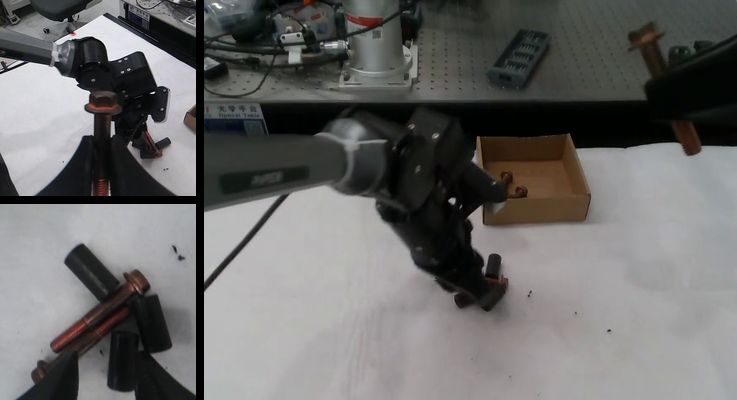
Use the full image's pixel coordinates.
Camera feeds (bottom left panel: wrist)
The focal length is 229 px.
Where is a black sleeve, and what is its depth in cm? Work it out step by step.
Pixel: (122, 362)
Edges: (120, 391), (126, 331)
Size in pixels = sqrt((126 - 120)^2 + (391 - 331)^2) = 60 px
Actual size: about 3.6 cm
Depth = focal length * actual size / size in pixels = 229 * 3.6 / 60 = 13.7 cm
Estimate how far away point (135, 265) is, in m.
0.156
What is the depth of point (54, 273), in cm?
15.4
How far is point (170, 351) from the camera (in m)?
0.155
